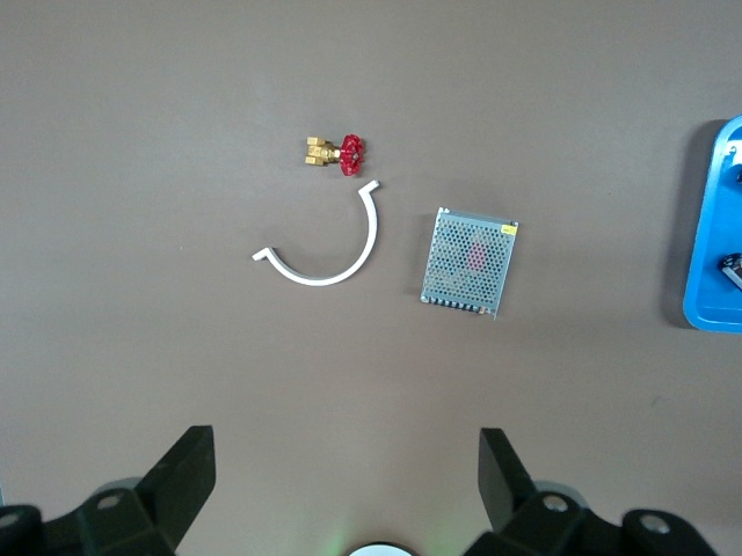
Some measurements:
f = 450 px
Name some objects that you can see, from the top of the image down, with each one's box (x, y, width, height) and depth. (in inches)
1. blue plastic tray: [684, 116, 58, 218]; 23.0 in
2. brass valve: [305, 137, 36, 29]; 22.8 in
3. white curved handle: [253, 180, 127, 106]; 23.1 in
4. metal power supply: [420, 207, 98, 112]; 22.5 in

